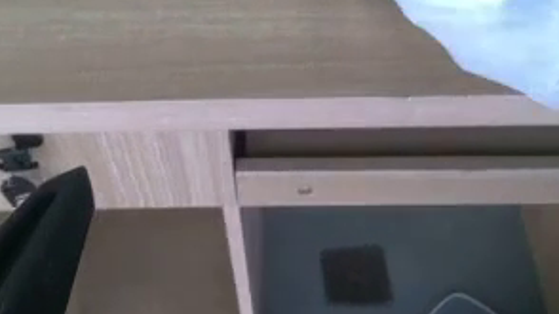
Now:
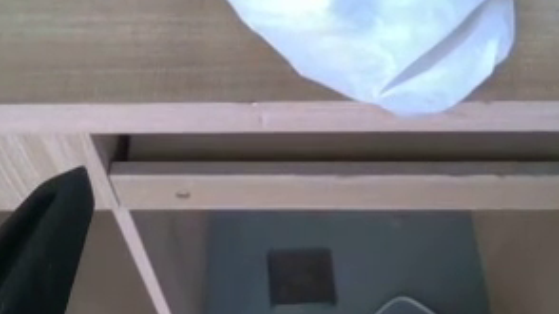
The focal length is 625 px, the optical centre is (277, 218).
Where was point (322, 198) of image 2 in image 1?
[439, 193]
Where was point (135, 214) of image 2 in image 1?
[244, 210]
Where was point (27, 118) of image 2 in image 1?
[179, 114]
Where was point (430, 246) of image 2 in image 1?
[483, 242]
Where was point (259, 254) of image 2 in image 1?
[314, 252]
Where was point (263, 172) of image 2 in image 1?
[387, 167]
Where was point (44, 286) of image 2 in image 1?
on the gripper
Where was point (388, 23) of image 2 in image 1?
out of view
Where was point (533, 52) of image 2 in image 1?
out of view
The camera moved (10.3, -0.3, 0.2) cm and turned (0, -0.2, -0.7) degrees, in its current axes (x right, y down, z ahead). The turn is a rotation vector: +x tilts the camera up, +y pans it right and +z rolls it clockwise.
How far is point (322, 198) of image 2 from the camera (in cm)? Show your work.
Match in image 1: (439, 193)
Lens distortion: small
Corrected for the turn = (439, 193) rotated by (0, 0.2, 0.7) degrees = (442, 195)
Parallax in x = 442 - 322 = 120 px
Pixels from centre = 442 - 277 = 165 px
Depth = (focal length * move right - pixels from centre * move ahead) / parallax = (625 * 10.3 - 165 * 0.2) / 120 = (6437.5 - 33) / 120 = 6404.5 / 120 = 53.4 cm
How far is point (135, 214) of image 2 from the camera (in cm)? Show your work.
Match in image 1: (244, 210)
Lens distortion: small
Corrected for the turn = (244, 210) rotated by (0, 0.2, 0.7) degrees = (246, 210)
Parallax in x = 246 - 135 = 111 px
Pixels from centre = 246 - 277 = -31 px
Depth = (focal length * move right - pixels from centre * move ahead) / parallax = (625 * 10.3 - (-31) * 0.2) / 111 = (6437.5 - (-6.2)) / 111 = 6443.7 / 111 = 58.1 cm
